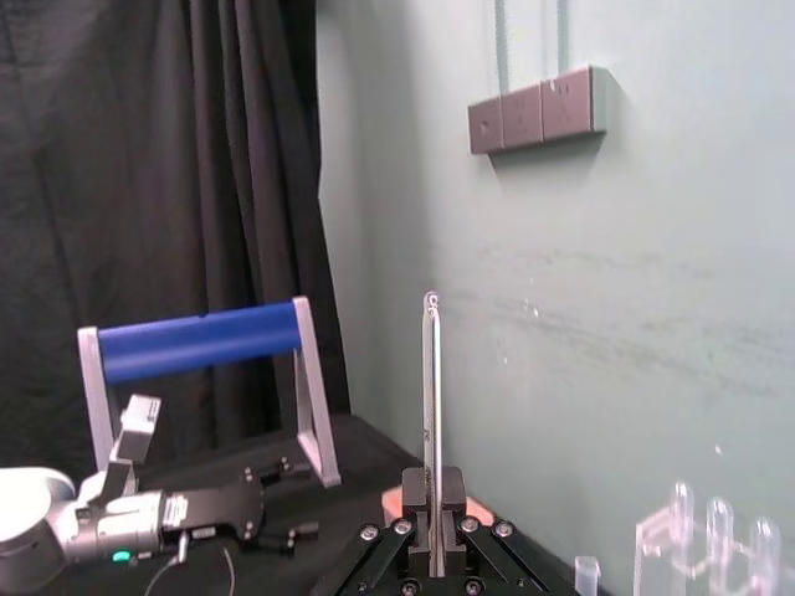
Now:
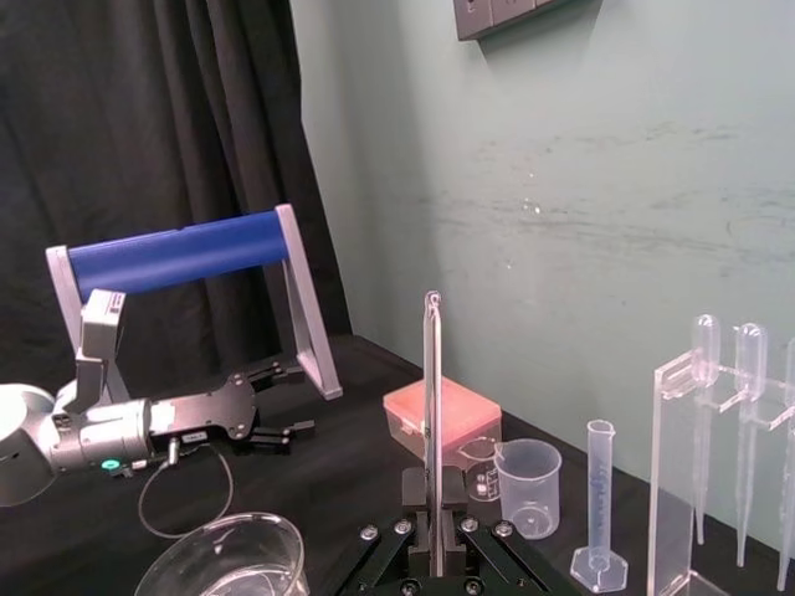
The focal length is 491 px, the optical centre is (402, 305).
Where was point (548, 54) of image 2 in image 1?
[552, 177]
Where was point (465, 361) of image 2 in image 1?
[459, 447]
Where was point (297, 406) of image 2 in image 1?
[296, 492]
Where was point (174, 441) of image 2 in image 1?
[184, 536]
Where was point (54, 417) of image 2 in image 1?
[76, 510]
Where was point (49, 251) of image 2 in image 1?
[80, 331]
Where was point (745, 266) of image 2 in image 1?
[726, 393]
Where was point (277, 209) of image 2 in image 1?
[294, 301]
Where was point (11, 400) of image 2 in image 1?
[35, 485]
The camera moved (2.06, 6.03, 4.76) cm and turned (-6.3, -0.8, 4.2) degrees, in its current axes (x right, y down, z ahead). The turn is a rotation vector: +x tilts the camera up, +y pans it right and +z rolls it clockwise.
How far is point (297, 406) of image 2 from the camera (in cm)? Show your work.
In image 1: (296, 492)
Lens distortion: small
With the camera's turn undone = (296, 492) rotated by (6.3, 0.8, -4.2) degrees = (318, 439)
Parallax in y = 439 - 406 = 33 px
Pixels from centre = 439 - 305 = 134 px
Depth = (focal length × move down - pixels from centre × move ahead) / parallax = (491 × 6.03 - 134 × 4.76) / 33 = (2960.73 - 637.84) / 33 = 2322.89 / 33 = 70.4 cm
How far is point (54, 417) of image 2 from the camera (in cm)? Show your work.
In image 1: (76, 510)
Lens distortion: small
With the camera's turn undone = (76, 510) rotated by (6.3, 0.8, -4.2) degrees = (112, 469)
Parallax in x = 112 - 54 = 58 px
Pixels from centre = 112 - 402 = -290 px
Depth = (focal length × move right - pixels from centre × move ahead) / parallax = (491 × 2.06 - (-290) × 4.76) / 58 = (1011.46 - (-1380.4)) / 58 = 2391.86 / 58 = 41.2 cm
